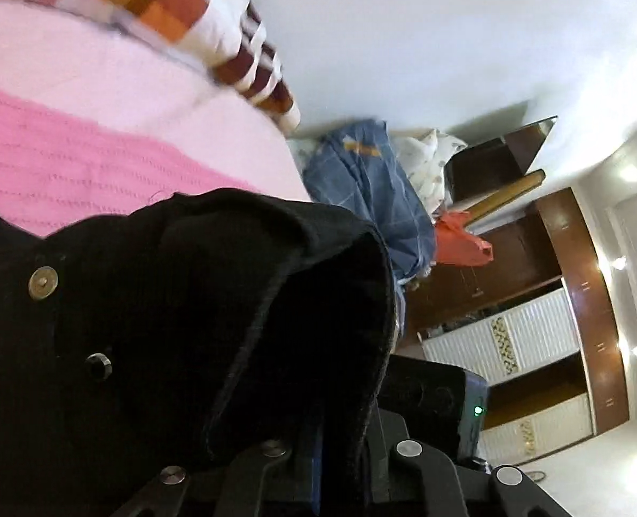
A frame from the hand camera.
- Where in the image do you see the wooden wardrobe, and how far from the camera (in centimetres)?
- (567, 321), 307.9 cm
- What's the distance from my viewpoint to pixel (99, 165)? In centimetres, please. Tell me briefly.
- I'd say 22.7 cm.
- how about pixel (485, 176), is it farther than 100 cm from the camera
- Yep
